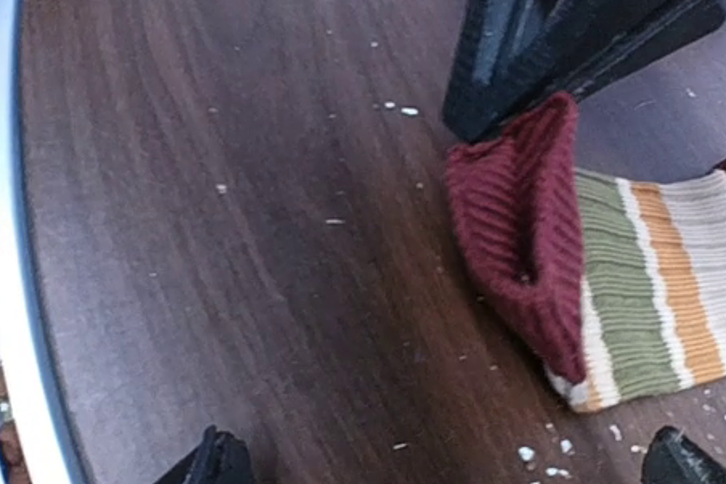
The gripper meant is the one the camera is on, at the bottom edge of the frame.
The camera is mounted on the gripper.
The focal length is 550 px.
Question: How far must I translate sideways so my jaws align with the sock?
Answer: Around 70 millimetres right.

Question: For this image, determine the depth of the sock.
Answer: It's roughly 176 millimetres from the lens.

